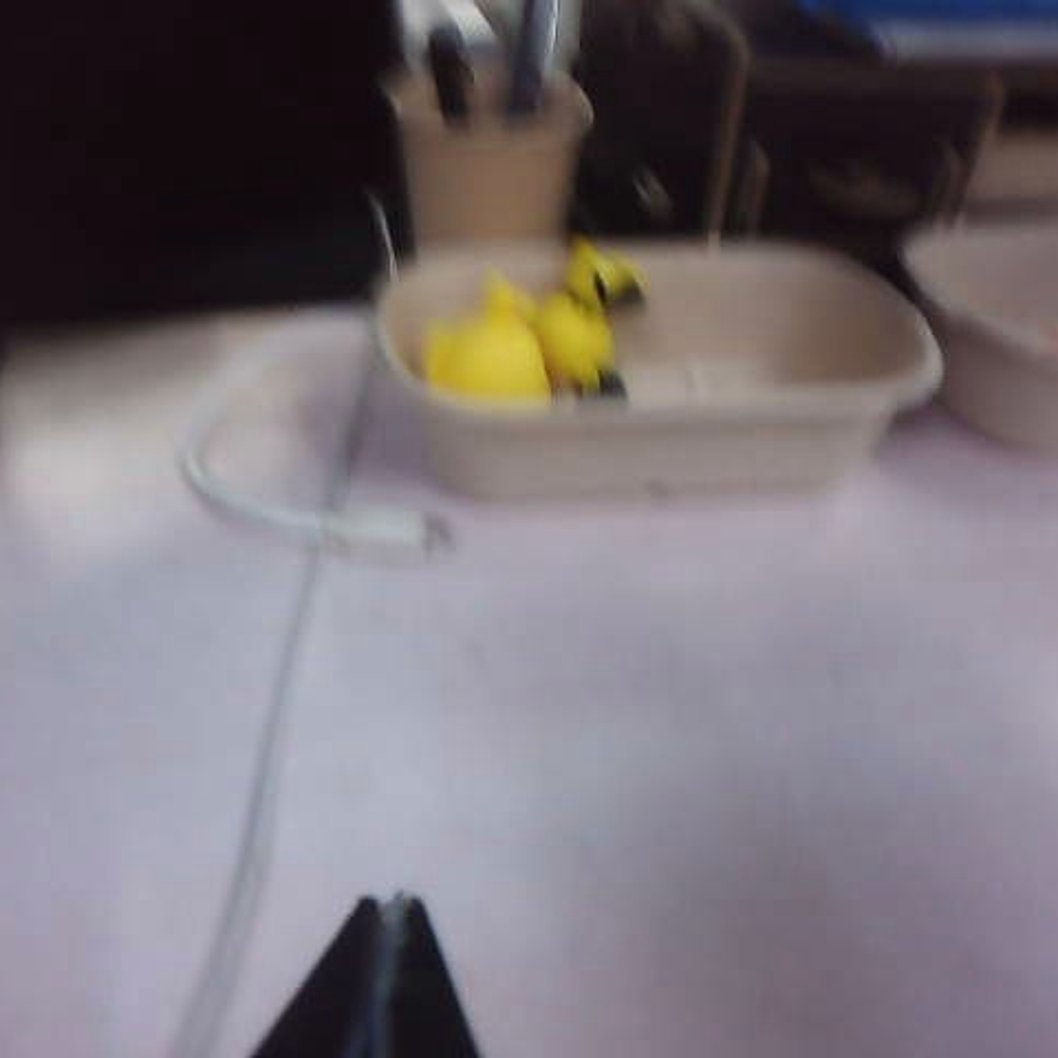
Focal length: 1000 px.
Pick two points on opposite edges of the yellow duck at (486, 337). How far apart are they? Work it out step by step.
Physical size ≈ 3.7 cm
Endpoints: (428, 337), (534, 337)
Size in the image = 534 − 428 = 106 px
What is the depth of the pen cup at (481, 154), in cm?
36.2
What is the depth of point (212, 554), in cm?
31.0
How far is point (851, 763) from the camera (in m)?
0.256
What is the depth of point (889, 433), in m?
0.375
